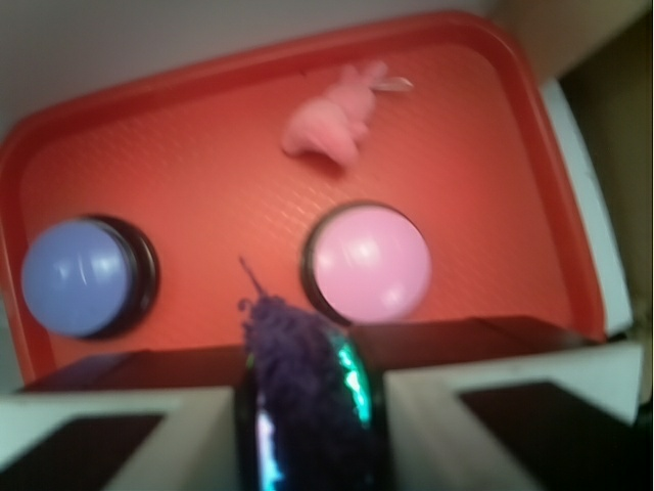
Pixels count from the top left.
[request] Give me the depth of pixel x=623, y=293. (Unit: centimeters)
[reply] 26.0 cm or so.
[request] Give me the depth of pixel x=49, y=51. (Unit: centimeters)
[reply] 19.1 cm or so.
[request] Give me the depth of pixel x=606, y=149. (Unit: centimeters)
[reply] 26.0 cm or so.
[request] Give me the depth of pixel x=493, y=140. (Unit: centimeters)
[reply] 25.4 cm or so.
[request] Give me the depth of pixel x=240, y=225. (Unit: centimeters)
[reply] 23.8 cm or so.
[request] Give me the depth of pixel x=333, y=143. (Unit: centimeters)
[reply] 20.8 cm or so.
